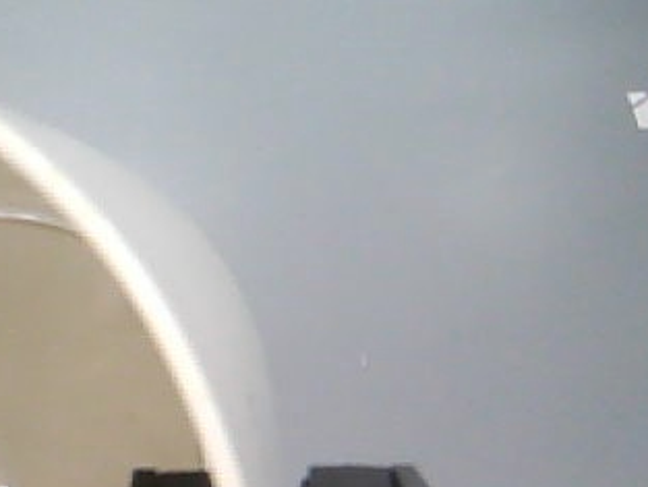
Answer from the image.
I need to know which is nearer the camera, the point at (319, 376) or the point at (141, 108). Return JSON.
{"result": "point at (319, 376)"}
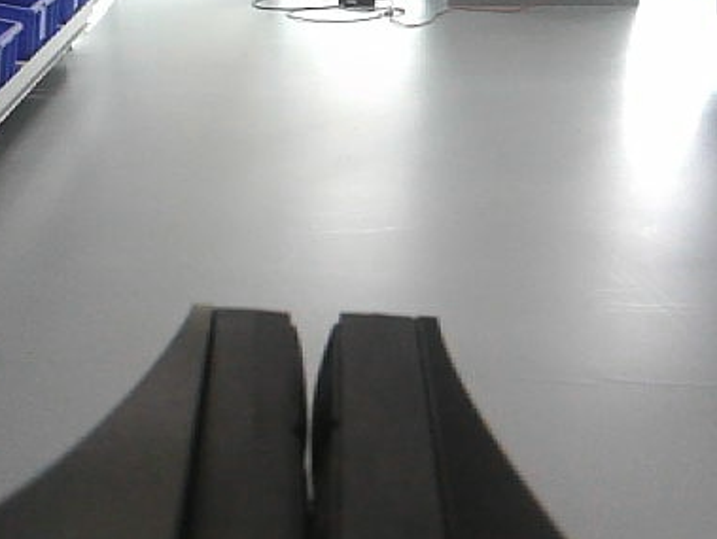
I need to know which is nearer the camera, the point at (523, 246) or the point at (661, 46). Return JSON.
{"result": "point at (523, 246)"}
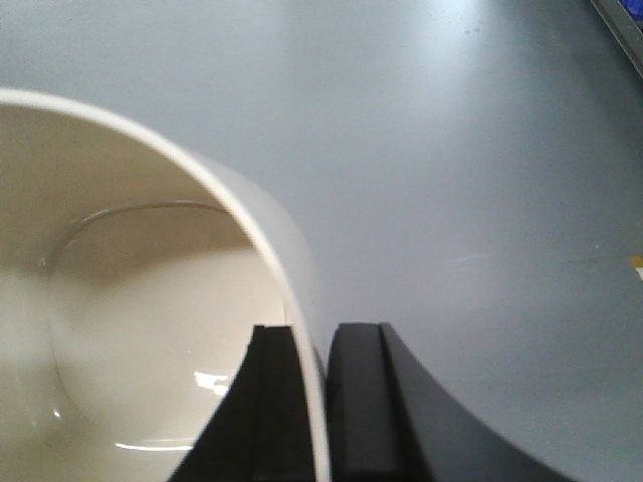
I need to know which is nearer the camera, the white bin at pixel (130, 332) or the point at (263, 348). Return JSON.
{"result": "point at (263, 348)"}
